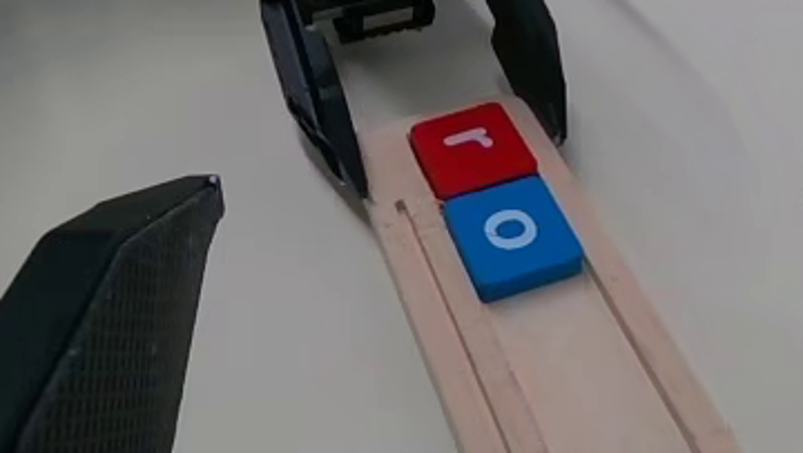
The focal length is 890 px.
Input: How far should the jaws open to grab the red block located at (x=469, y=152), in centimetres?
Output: 3.3
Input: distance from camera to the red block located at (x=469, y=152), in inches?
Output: 10.6
